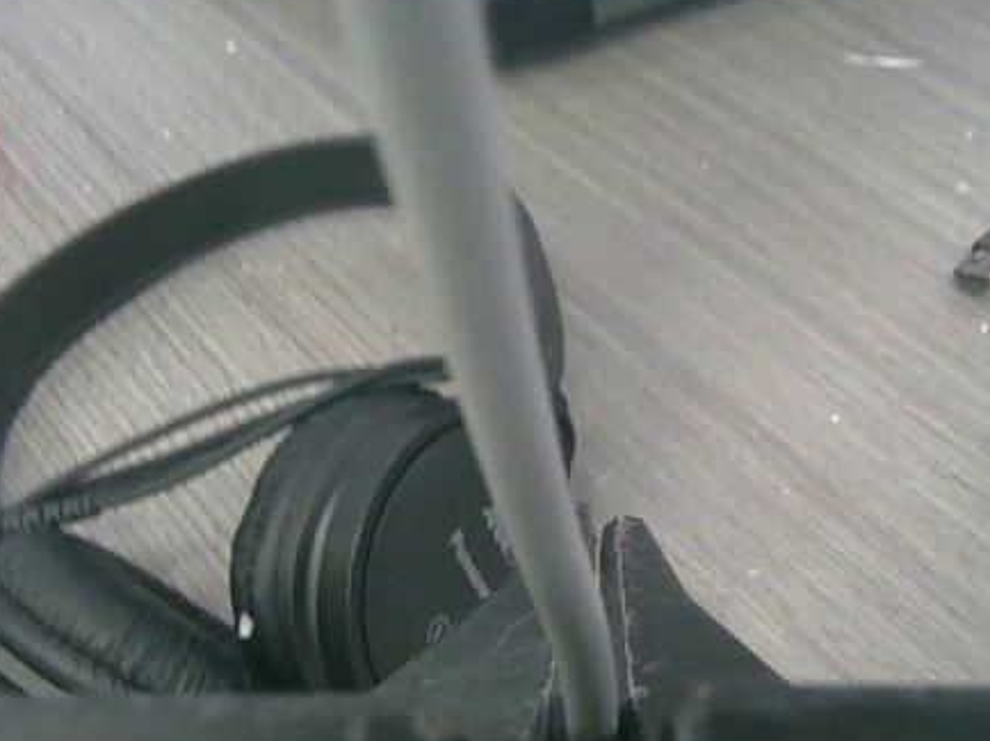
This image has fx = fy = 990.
Would the black headphones take up more of the picture if it were relocated to the headband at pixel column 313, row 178's position?
No

Would a sideways shift to the camera's left take the gripper toward or away from the headband?
Toward

Suppose the headband gets flicked horizontally so it leaves the picture as soon as possible. Does it go right or left?
Left

